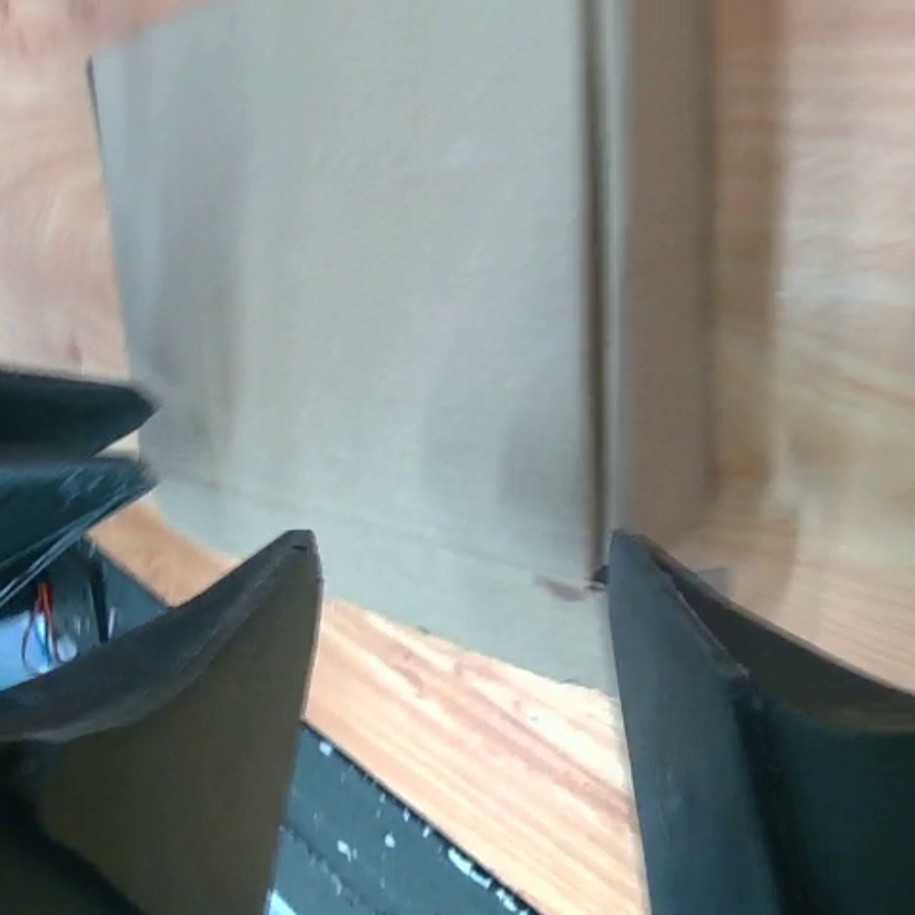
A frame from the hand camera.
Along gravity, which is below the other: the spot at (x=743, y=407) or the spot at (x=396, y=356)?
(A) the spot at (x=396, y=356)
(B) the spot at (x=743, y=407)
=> B
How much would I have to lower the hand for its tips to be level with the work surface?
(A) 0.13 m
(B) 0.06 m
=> B
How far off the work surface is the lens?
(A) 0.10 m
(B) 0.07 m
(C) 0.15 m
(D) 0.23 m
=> C
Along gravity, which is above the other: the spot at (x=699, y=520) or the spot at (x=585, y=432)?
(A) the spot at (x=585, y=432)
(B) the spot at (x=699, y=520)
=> A
